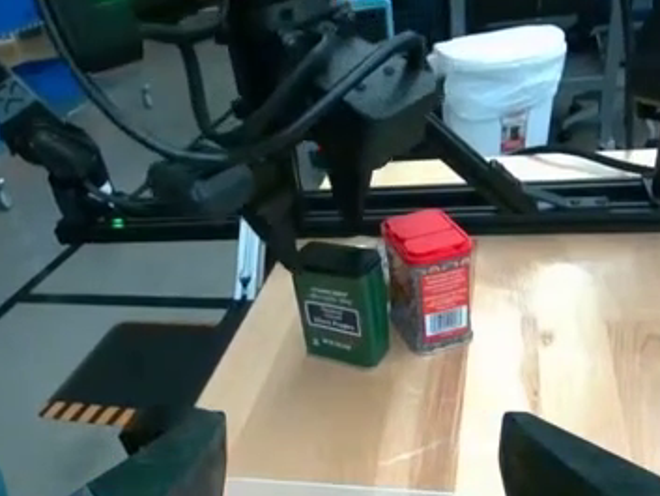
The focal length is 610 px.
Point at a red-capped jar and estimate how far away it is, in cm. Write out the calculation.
Location: (429, 244)
Edge pixels: (424, 210), (439, 346)
Size in the image = √((439 - 424)² + (346 - 210)²) = 137 px
Real size ≈ 9.6 cm
Depth = focal length × real size / size in the image = 610 × 9.6 / 137 = 42.7 cm
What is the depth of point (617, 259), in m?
0.49
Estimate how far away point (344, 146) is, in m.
0.34
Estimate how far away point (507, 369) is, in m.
0.41
